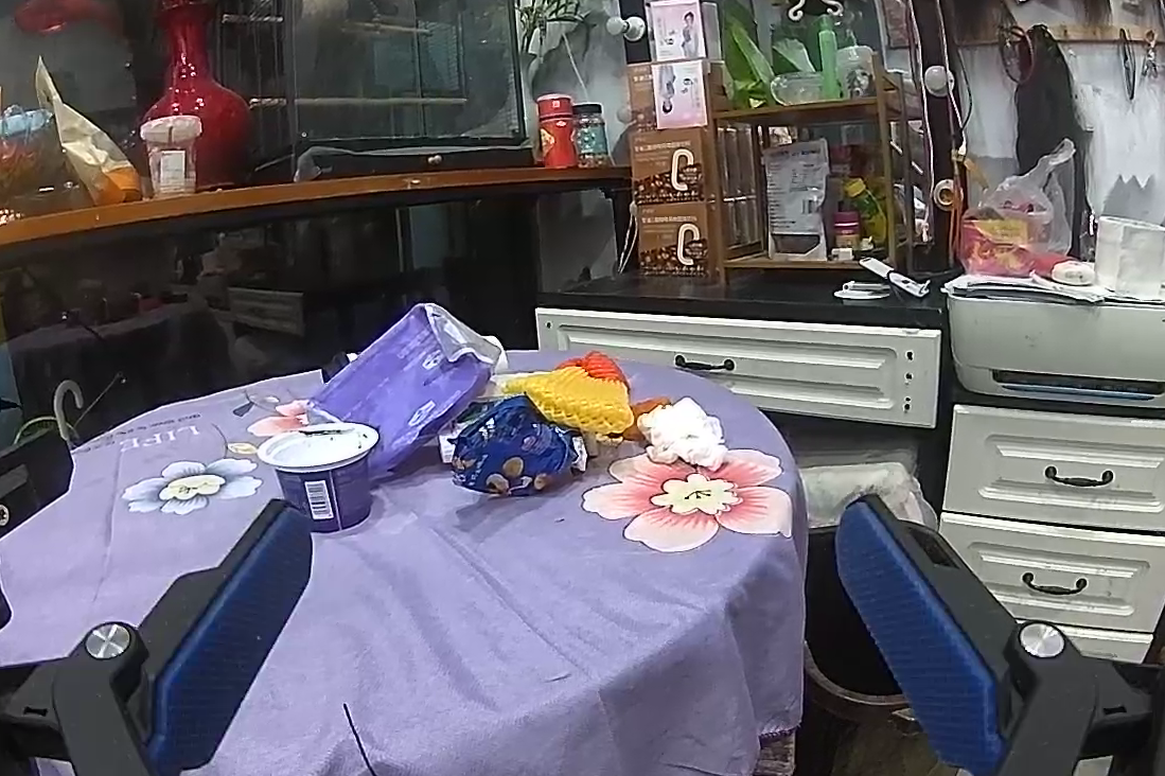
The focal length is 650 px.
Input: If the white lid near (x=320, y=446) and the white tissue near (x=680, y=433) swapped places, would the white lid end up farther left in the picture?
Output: no
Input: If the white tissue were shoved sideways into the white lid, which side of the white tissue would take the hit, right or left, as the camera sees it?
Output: left
